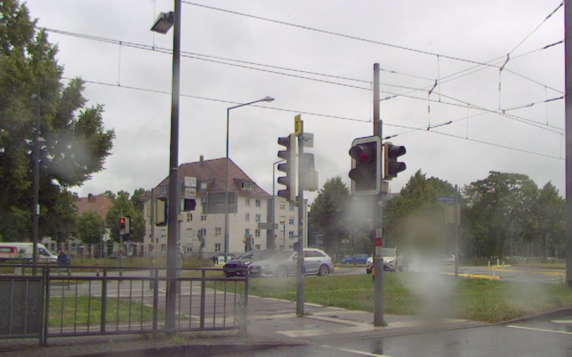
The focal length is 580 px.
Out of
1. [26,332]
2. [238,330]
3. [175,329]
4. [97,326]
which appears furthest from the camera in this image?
[97,326]

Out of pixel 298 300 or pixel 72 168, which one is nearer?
pixel 298 300

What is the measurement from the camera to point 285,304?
1305cm

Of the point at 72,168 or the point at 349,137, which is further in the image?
the point at 72,168

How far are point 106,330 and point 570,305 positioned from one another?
911cm

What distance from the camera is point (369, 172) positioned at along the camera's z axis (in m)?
9.97

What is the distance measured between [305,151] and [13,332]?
7.49m

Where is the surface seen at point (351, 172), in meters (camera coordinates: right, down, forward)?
(1.14, -0.10, 10.07)

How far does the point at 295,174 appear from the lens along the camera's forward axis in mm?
12207

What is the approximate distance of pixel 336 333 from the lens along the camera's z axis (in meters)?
8.72

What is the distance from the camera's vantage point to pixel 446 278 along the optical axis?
22560mm

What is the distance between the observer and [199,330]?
807 centimetres

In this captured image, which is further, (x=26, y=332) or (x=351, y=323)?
(x=351, y=323)

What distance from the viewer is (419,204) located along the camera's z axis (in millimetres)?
74573

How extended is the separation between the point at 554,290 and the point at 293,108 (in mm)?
7670

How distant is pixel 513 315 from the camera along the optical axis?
419 inches

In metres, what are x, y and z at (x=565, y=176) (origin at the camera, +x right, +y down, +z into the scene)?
(8.11, -0.04, 16.84)

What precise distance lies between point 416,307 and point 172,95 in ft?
22.0

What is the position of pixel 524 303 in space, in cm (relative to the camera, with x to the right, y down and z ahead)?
(474, 238, 1127)

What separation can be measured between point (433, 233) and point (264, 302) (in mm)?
67451

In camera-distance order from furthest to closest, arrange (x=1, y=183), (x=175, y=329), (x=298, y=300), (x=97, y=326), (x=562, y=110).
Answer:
(x=1, y=183)
(x=562, y=110)
(x=298, y=300)
(x=97, y=326)
(x=175, y=329)

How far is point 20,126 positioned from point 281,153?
20.6m

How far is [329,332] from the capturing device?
8494 mm
